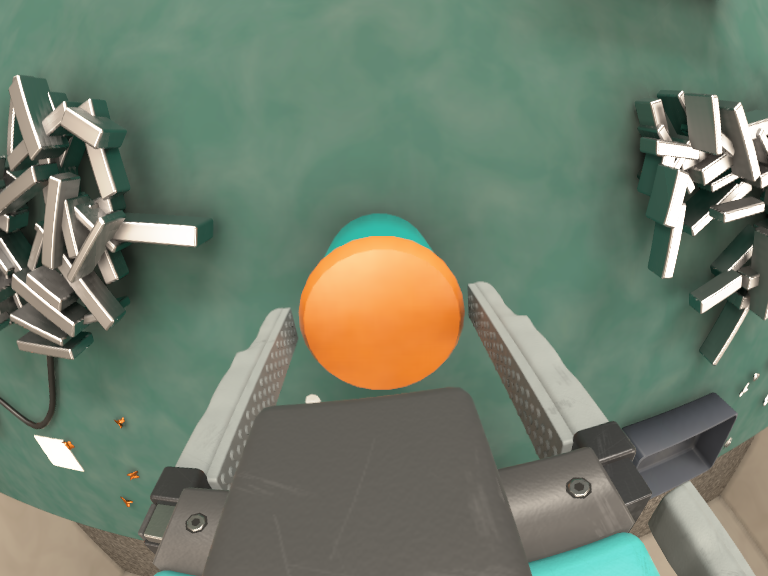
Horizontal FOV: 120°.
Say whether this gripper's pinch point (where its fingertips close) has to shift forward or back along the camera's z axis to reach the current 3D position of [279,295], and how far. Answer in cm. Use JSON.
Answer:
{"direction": "forward", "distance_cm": 5.9}

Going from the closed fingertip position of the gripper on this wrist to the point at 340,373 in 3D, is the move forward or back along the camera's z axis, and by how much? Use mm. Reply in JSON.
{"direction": "back", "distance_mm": 18}

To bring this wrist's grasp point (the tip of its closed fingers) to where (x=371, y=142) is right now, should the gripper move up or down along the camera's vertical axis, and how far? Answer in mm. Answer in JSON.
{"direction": "up", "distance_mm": 93}

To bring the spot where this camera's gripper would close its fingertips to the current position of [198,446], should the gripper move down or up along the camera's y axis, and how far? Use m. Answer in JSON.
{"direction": "down", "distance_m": 0.031}

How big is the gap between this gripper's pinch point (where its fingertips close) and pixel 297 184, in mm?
93

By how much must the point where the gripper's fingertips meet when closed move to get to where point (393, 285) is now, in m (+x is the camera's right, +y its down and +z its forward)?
(0.005, -0.012, -0.034)

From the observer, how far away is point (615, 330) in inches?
9.68

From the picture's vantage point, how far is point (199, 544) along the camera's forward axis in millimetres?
47

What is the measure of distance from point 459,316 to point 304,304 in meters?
0.061

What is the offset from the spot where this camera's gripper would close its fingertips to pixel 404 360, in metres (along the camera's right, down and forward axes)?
(0.010, 0.018, -0.022)

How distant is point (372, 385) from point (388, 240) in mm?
62

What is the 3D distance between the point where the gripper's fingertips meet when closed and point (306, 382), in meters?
0.114

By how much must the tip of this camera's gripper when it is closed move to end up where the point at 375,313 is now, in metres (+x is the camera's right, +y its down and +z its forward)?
(-0.002, -0.002, -0.031)

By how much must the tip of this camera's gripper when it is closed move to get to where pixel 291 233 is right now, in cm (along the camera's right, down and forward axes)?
(-5.4, -4.4, 4.6)

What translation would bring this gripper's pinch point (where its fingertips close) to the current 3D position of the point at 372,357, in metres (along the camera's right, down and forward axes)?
(-0.003, 0.017, -0.024)

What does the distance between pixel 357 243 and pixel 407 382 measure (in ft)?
0.205

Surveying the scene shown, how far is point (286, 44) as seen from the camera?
173mm

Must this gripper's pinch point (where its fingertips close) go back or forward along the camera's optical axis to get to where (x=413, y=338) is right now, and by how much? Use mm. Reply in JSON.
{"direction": "back", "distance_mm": 26}

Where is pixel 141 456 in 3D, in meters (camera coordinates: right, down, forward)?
(-0.242, 0.168, 0.285)

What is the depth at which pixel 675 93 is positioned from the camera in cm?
15.9
